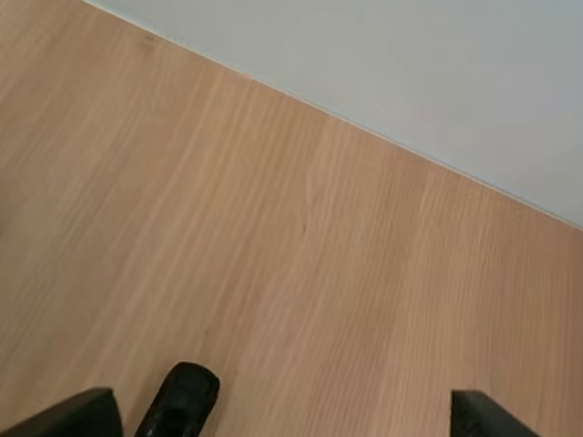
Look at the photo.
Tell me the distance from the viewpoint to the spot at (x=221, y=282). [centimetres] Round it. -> 35 centimetres.
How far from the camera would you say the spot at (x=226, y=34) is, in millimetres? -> 407 millimetres.
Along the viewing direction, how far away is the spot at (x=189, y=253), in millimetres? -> 354 millimetres.
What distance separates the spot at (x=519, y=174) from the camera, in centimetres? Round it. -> 43 centimetres.
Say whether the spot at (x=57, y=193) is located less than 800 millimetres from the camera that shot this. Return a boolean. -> True
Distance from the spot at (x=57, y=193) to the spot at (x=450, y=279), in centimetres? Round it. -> 25 centimetres.
